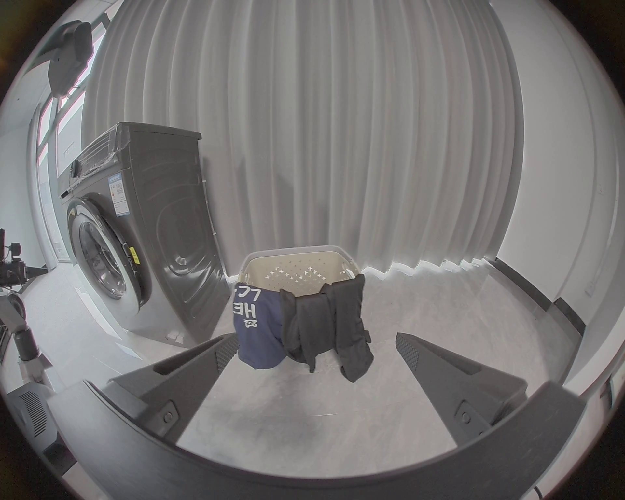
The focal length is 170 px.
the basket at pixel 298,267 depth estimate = 700 millimeters.
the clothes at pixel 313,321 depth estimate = 457 millimeters.
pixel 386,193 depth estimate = 877 millimeters.
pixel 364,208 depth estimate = 885 millimeters.
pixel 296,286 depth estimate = 742 millimeters.
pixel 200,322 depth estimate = 584 millimeters.
